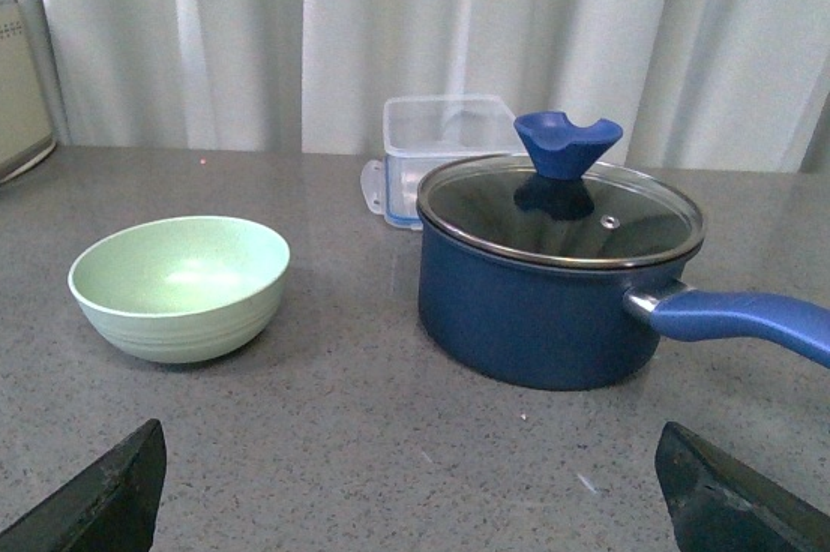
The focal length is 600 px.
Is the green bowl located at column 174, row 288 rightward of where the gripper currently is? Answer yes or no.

no

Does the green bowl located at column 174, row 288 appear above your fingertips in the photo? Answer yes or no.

yes

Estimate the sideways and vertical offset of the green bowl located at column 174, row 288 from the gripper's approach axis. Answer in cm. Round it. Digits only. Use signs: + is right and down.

[-13, 13]

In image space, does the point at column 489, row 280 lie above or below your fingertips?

above

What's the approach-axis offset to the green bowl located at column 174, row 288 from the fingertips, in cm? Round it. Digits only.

29

